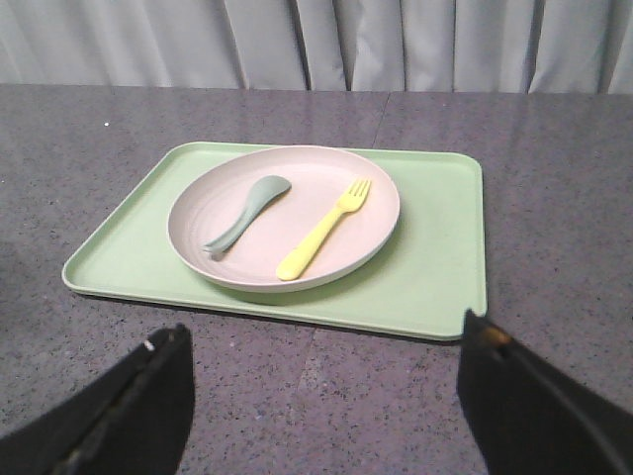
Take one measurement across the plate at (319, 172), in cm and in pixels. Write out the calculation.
Real span ≈ 21.8 cm
Edges: (167, 229), (398, 208)
Span in pixels = √((398 − 167)² + (229 − 208)²) = 232 px
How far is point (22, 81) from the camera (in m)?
0.909
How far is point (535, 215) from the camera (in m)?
0.478
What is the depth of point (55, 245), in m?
0.509
